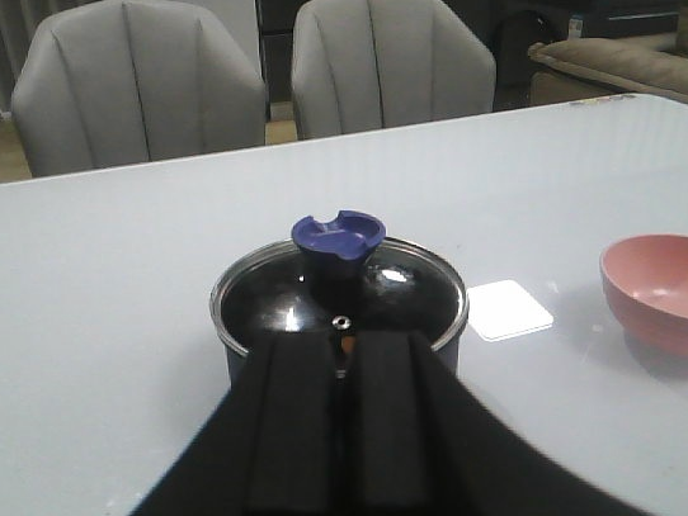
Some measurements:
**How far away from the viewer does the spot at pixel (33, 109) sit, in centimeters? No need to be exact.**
114 cm

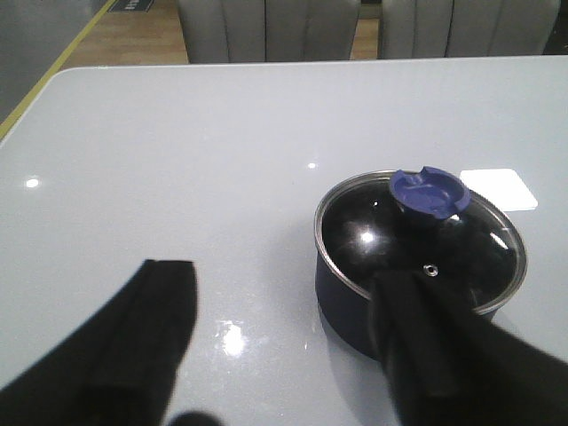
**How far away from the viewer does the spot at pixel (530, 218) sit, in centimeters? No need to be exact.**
52 cm

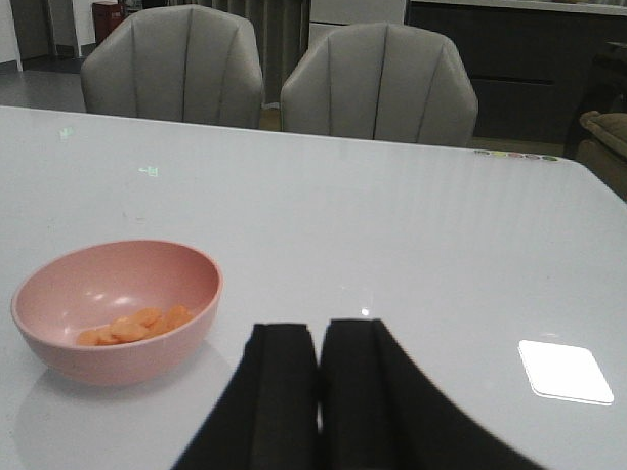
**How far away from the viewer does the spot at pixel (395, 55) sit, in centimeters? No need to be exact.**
126 cm

